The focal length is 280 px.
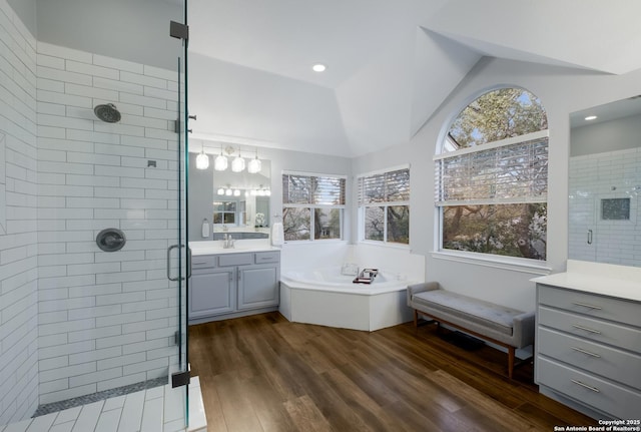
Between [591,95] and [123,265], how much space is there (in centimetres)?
383

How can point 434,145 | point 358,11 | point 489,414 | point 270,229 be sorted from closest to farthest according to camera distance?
point 489,414
point 358,11
point 434,145
point 270,229

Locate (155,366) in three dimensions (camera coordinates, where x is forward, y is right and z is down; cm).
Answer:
(221, -131, 120)

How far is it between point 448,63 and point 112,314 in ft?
12.3

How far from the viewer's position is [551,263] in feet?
7.79

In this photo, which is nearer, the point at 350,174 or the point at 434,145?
the point at 434,145

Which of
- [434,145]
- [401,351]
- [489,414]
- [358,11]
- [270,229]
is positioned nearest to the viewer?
[489,414]

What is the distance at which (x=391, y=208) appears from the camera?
429cm

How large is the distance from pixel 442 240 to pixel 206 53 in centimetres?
336

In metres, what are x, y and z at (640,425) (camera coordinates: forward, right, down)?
(1.57, 1.81, 1.19)

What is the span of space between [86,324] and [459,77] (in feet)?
13.4

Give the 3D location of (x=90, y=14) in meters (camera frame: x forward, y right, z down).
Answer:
(1.98, -1.64, -1.44)

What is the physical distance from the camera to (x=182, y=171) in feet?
5.66

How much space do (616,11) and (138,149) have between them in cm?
344

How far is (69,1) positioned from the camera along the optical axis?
1.91 meters

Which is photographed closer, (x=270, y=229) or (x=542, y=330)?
(x=542, y=330)

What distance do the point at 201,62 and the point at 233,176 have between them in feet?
5.05

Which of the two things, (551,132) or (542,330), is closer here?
(542,330)

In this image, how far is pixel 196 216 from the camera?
12.3 ft

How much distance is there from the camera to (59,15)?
6.24 feet

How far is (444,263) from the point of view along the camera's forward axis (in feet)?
10.9

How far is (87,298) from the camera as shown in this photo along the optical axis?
6.60 feet

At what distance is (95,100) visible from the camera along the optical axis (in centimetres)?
201
